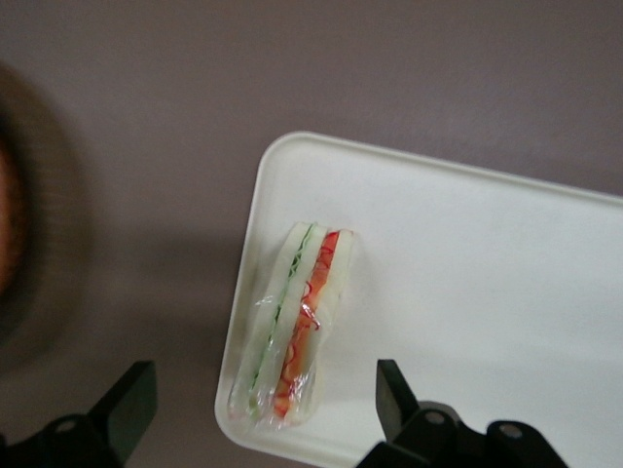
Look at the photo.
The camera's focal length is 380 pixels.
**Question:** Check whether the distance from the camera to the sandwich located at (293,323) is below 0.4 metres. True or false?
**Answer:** True

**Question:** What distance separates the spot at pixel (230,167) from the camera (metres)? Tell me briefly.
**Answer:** Maybe 0.310 metres.

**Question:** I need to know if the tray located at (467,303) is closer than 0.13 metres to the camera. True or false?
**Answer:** False

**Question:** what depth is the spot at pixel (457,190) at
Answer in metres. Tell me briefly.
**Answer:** 0.294 metres or so.

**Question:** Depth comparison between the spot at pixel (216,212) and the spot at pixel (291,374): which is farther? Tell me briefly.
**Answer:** It's the spot at pixel (216,212).

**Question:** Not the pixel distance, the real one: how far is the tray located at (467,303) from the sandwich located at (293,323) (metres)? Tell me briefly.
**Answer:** Approximately 0.142 metres.

